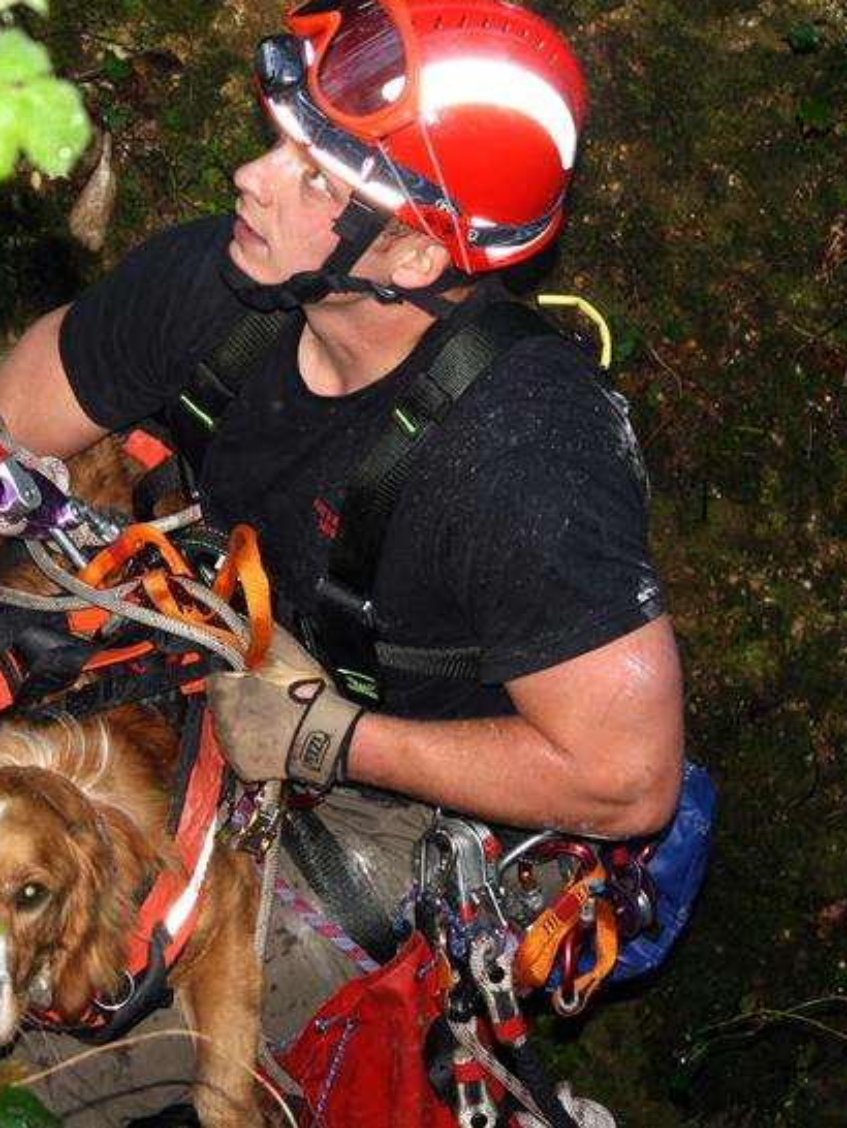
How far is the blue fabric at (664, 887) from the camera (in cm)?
241.8
